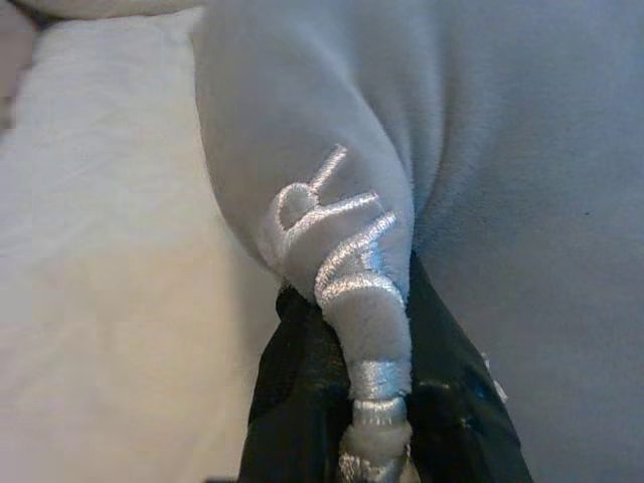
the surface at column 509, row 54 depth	0.108 m
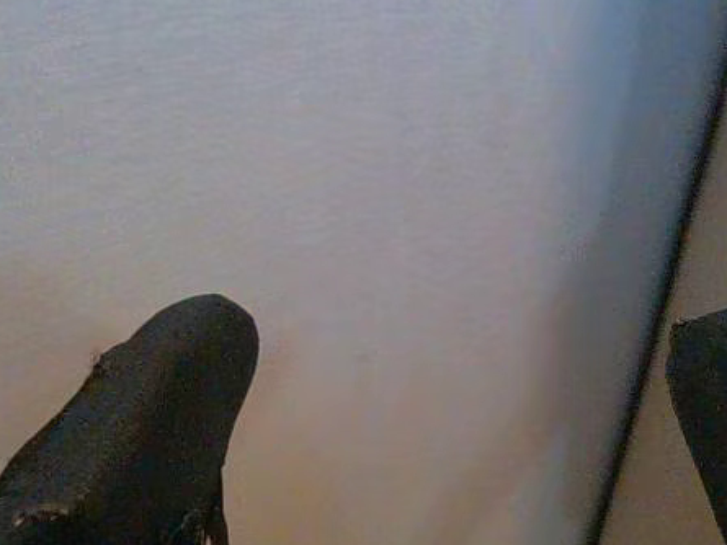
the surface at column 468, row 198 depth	0.281 m
